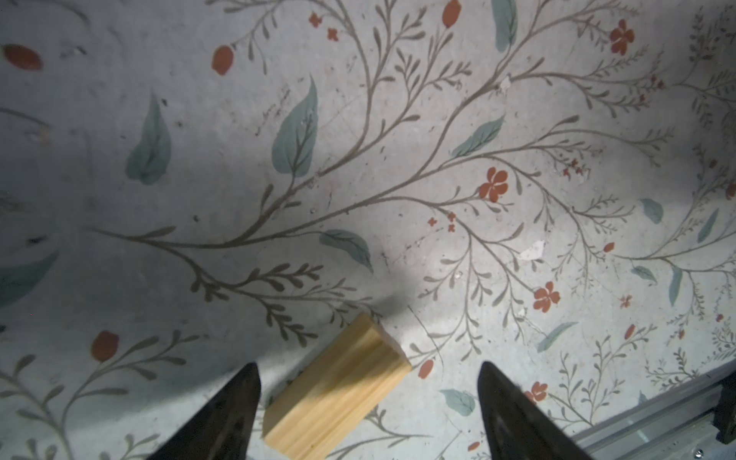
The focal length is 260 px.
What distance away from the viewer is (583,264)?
14.9 cm

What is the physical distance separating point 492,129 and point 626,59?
79mm

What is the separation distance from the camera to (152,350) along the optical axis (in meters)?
0.096

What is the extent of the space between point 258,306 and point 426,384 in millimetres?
94

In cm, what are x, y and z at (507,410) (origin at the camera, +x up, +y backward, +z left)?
(-4.9, -7.6, -4.0)

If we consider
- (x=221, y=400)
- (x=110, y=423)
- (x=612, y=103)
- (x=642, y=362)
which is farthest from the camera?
(x=642, y=362)

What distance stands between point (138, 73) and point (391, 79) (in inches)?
3.17

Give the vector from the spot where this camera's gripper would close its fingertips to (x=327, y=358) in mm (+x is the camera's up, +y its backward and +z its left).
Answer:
(1, -14, 16)

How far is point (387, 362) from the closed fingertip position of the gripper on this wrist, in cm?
1.7

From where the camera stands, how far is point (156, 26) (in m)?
0.076

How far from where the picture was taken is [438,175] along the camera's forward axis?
4.40 inches

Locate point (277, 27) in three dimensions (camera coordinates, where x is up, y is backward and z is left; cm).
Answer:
(6.2, -8.4, 3.0)

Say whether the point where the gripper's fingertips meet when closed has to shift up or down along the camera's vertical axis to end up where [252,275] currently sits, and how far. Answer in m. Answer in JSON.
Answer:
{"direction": "up", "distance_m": 0.034}

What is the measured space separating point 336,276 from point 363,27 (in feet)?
0.287

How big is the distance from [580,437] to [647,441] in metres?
0.090

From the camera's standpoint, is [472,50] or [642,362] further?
[642,362]

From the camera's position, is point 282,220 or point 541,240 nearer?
point 282,220

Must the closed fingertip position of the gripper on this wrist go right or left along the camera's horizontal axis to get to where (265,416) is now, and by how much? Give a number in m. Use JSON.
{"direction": "left", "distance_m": 0.043}

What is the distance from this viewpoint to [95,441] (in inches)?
3.85

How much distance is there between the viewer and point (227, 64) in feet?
0.272

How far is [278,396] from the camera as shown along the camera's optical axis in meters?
0.113

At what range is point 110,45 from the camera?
0.243 ft

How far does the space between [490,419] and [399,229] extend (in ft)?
0.230

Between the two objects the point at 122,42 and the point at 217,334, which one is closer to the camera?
the point at 122,42

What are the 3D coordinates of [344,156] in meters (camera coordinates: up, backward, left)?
(0.026, -0.099, 0.009)

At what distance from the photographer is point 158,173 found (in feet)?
0.277

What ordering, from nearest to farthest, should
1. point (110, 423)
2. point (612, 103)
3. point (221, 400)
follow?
point (221, 400), point (110, 423), point (612, 103)
